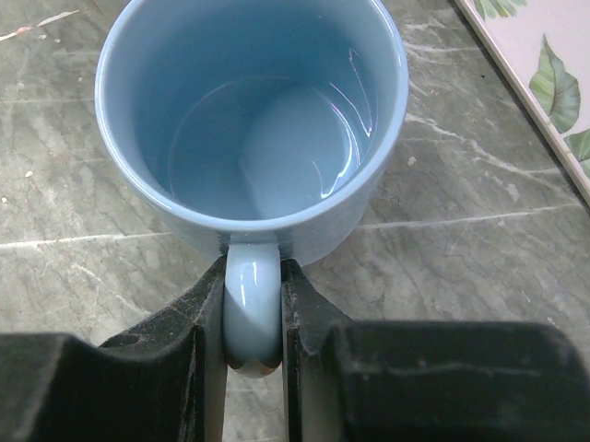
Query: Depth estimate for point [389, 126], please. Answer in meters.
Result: Approx. 0.113 m
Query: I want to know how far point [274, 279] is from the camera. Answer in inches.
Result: Approx. 4.5 in
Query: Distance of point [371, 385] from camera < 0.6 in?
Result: No
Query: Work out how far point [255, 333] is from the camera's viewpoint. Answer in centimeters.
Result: Approx. 10.7 cm
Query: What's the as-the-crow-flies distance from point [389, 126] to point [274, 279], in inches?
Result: Approx. 2.1 in
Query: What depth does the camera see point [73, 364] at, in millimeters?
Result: Approx. 38 mm
